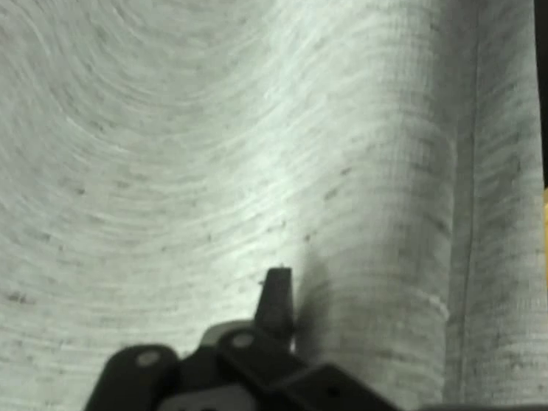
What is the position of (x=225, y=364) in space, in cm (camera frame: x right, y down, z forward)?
(-1.0, 3.2, 11.1)

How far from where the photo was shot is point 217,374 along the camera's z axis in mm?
114

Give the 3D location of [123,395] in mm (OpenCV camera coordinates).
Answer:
(-27, 34, 100)

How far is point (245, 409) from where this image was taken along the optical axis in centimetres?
11.2

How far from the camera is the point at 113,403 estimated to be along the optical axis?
98mm

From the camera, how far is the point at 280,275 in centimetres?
14.8

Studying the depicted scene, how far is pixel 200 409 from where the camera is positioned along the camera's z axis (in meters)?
0.11

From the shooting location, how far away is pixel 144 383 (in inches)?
4.04

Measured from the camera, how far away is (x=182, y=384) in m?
0.11

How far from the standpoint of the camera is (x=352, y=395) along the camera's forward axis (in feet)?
0.29

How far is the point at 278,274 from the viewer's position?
14.8 centimetres
